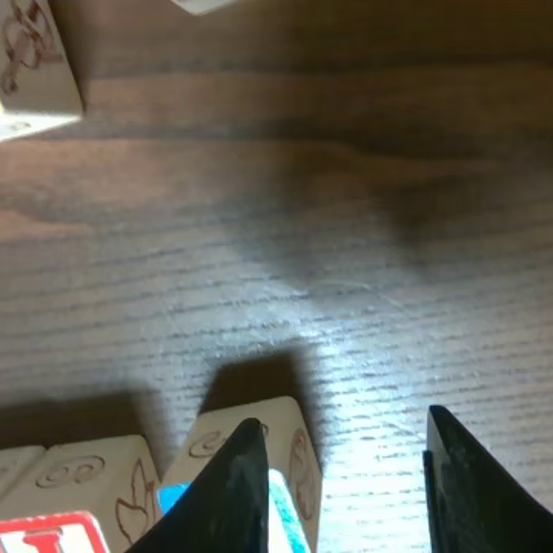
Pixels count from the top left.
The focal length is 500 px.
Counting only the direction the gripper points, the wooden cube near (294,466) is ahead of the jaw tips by 1.9 cm.
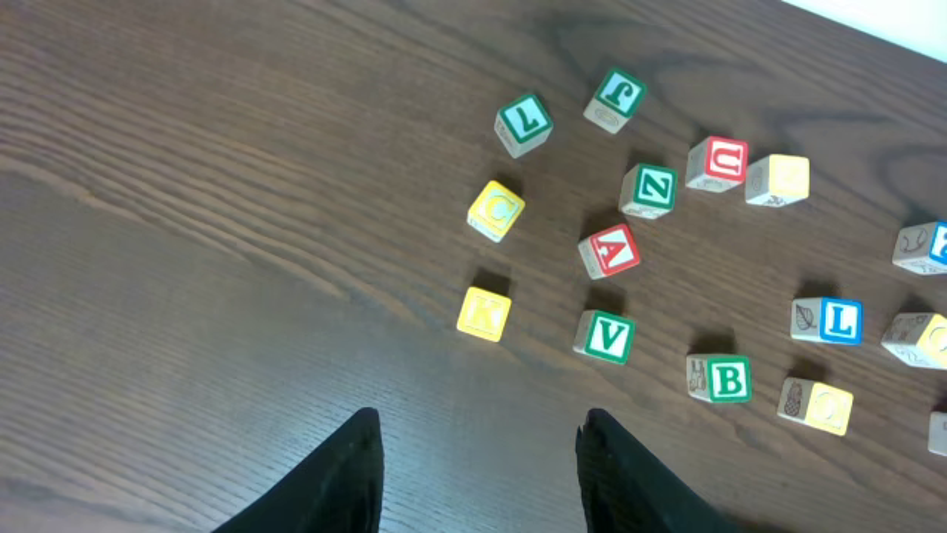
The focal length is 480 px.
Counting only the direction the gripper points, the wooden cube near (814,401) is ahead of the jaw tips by 18.3 cm.
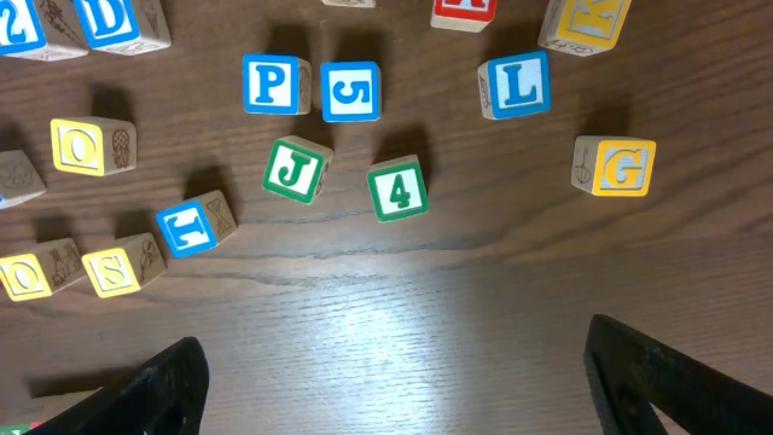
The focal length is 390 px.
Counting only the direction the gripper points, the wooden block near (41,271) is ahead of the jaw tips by 13.6 cm.
